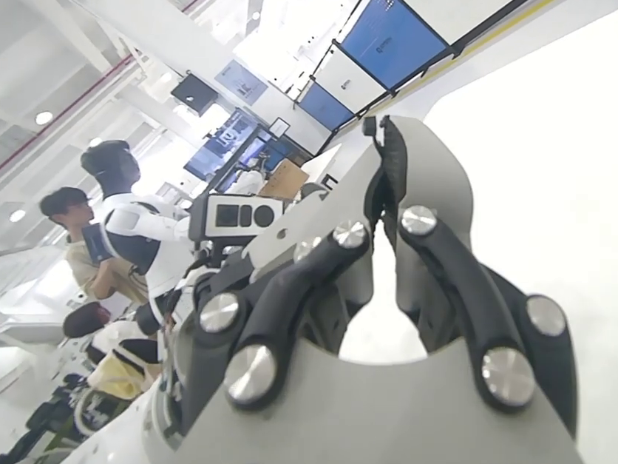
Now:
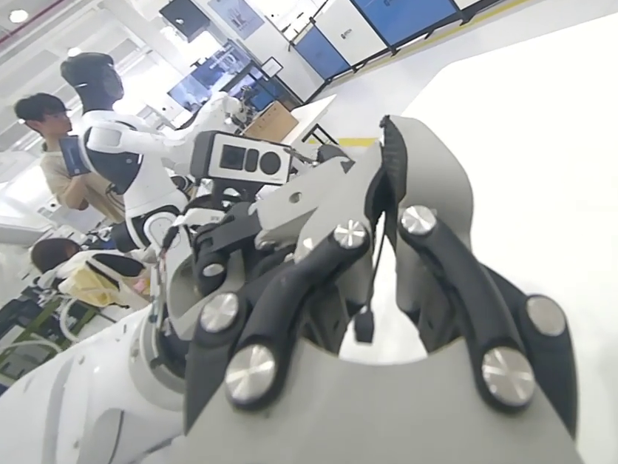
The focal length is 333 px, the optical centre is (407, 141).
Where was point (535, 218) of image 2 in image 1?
[538, 230]
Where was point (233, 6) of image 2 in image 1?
[238, 77]
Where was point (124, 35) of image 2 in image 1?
[140, 119]
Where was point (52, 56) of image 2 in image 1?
[75, 150]
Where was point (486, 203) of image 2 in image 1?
[490, 224]
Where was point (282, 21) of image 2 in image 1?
[285, 82]
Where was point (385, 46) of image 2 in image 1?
[384, 90]
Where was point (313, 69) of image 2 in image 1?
[319, 122]
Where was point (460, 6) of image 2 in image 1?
[449, 41]
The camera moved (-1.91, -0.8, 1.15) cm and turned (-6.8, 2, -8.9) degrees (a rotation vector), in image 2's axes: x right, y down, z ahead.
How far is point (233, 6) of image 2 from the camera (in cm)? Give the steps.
Match in image 1: (238, 77)
Lens distortion: small
With the camera's turn undone = (238, 77) rotated by (6.8, -2, 8.9) degrees = (233, 5)
Shift in y = 5 - 6 = -1 px, too small to triangulate
Estimated depth ≈ 374.7 cm
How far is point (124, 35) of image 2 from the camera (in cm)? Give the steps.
Match in image 1: (140, 119)
Lens distortion: small
With the camera's turn undone = (140, 119) rotated by (6.8, -2, 8.9) degrees = (124, 33)
Shift in y = 33 - 35 = -2 px, too small to triangulate
Estimated depth ≈ 453.1 cm
